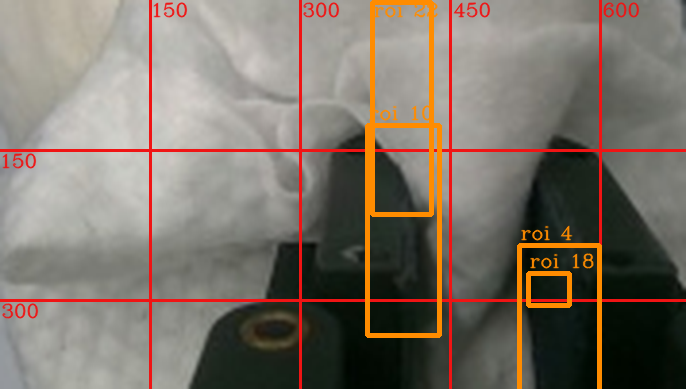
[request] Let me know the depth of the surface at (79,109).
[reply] Around 9.6 centimeters
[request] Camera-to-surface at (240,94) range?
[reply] Around 9.7 centimeters
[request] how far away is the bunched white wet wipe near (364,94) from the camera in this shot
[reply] Around 9.6 centimeters
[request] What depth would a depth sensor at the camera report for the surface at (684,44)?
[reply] Around 10.7 centimeters
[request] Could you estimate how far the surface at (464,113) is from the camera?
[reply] Around 8.9 centimeters
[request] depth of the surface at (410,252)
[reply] Around 7.8 centimeters
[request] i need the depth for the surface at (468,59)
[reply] Around 8.9 centimeters
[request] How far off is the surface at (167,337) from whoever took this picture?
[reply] Around 10.2 centimeters
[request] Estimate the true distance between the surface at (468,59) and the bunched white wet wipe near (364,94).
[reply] Around 1.3 centimeters
